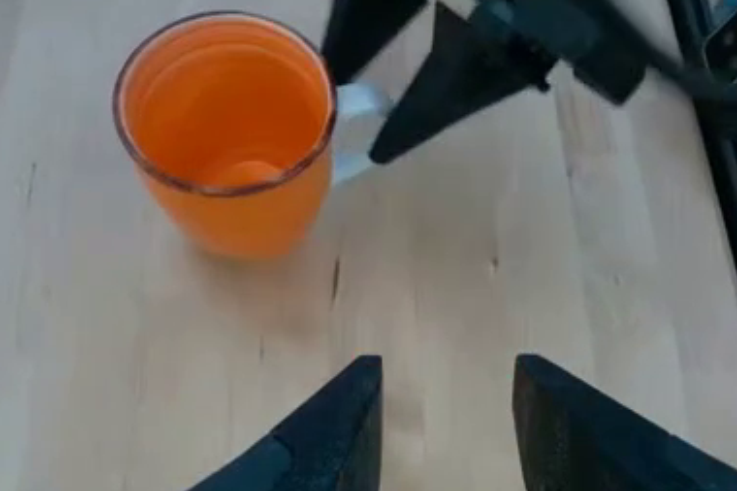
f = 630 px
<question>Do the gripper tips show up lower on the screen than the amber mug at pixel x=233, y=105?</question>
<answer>Yes.</answer>
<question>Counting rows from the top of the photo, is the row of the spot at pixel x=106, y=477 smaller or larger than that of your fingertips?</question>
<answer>Larger.</answer>
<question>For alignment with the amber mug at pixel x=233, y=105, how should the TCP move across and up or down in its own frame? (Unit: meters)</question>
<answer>Left: 0.086 meters, up: 0.025 meters.</answer>
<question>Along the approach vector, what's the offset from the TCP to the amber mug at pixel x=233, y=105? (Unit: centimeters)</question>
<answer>Roughly 21.9 centimeters.</answer>
